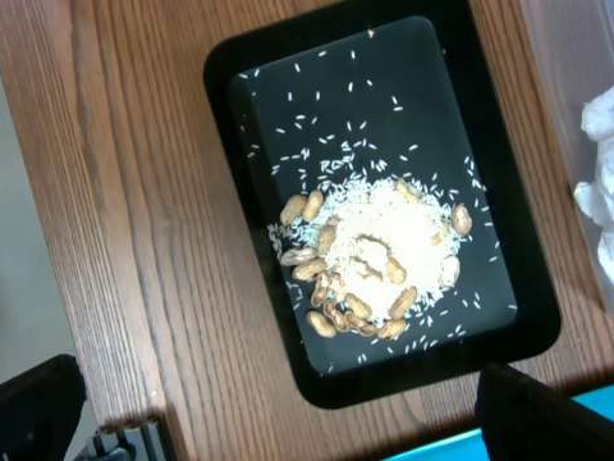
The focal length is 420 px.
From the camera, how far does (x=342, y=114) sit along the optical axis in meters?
0.32

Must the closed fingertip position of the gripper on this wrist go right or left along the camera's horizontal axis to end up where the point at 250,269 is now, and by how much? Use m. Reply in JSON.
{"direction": "left", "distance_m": 0.039}

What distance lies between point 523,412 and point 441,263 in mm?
250

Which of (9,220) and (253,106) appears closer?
(253,106)

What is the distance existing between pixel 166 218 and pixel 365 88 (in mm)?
186

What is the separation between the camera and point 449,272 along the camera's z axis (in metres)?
0.32

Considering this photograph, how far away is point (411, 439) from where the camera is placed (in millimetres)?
333

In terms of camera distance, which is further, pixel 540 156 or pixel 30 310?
pixel 30 310

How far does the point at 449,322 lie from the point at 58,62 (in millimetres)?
377

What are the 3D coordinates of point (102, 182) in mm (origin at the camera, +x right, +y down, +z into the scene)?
(-166, -39, 328)

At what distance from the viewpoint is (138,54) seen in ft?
1.07

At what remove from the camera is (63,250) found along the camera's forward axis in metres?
0.33

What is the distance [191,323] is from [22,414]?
26.8 centimetres

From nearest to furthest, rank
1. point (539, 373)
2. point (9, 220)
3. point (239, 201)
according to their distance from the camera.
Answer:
1. point (239, 201)
2. point (539, 373)
3. point (9, 220)

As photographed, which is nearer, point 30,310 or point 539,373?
point 539,373

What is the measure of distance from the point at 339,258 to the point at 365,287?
29 mm

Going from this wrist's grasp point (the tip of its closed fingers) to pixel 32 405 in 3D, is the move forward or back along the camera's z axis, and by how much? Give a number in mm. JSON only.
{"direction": "back", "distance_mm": 22}

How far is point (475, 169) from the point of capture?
325 mm

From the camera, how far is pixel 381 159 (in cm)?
32.4

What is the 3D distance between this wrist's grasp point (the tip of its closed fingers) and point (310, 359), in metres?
0.25

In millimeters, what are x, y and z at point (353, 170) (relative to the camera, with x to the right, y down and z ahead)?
(35, -46, 324)

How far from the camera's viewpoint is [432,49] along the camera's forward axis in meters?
0.32

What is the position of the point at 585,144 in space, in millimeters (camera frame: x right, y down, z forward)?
(196, -61, 304)

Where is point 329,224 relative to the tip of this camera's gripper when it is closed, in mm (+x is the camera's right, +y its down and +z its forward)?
(24, -38, 227)

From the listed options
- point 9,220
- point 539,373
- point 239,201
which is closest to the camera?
point 239,201

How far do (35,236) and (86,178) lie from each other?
38.25 inches

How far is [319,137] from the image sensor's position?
32.5cm
